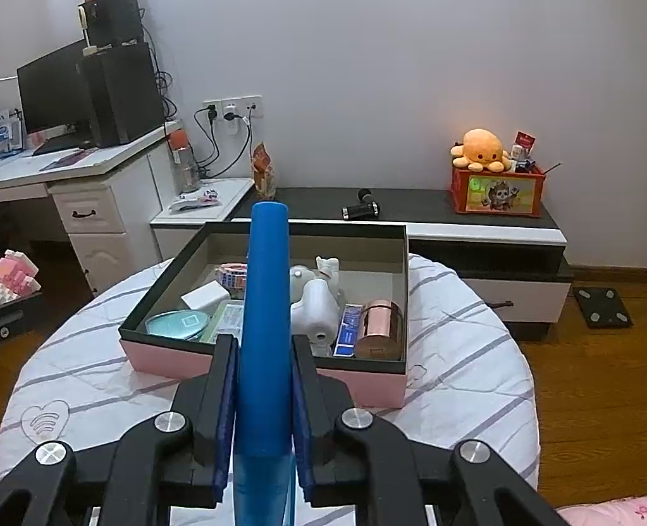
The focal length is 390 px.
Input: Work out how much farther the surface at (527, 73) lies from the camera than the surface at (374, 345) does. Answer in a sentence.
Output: Relative to the camera, the surface at (527, 73) is deeper than the surface at (374, 345) by 82.2 centimeters.
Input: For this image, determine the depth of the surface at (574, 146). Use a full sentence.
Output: The camera's distance to the surface at (574, 146) comes out to 127.0 centimeters.
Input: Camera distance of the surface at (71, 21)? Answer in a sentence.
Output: Measured from the camera, the surface at (71, 21) is 126.1 centimeters away.
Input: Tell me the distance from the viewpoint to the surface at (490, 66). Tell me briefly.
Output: The depth of the surface at (490, 66) is 119.1 centimeters.
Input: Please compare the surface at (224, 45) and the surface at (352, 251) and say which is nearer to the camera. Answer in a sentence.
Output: Between the surface at (224, 45) and the surface at (352, 251), the one more in the foreground is the surface at (352, 251).
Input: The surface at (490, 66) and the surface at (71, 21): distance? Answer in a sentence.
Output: Measured point to point, the surface at (490, 66) and the surface at (71, 21) are 180.2 centimeters apart.
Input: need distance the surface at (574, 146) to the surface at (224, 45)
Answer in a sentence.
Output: The surface at (574, 146) and the surface at (224, 45) are 143.0 centimeters apart.
